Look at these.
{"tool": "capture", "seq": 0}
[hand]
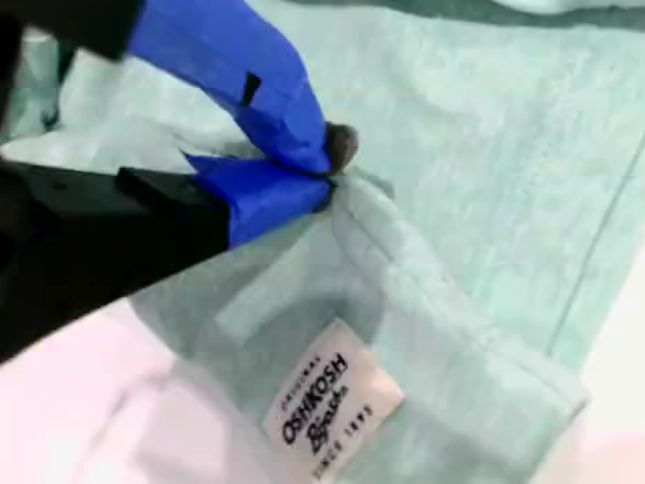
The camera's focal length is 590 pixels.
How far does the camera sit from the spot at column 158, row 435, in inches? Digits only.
5.9
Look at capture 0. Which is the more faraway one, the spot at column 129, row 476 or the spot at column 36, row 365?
spot at column 36, row 365
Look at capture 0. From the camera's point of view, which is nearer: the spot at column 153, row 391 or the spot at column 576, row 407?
spot at column 576, row 407
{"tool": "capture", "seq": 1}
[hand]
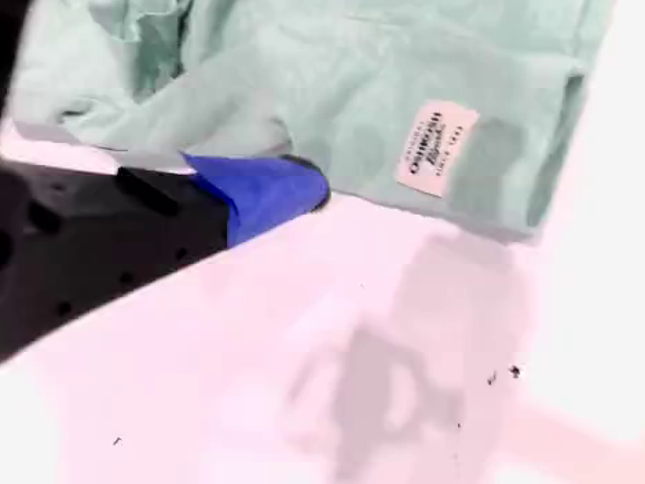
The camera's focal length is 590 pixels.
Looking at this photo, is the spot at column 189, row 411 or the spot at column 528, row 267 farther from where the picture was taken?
spot at column 189, row 411
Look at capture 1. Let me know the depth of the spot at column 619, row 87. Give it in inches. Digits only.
5.2
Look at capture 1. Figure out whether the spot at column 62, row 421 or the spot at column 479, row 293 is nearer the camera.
spot at column 479, row 293
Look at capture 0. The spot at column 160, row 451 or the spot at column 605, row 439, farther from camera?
spot at column 160, row 451
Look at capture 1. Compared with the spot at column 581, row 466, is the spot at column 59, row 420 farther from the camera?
Yes
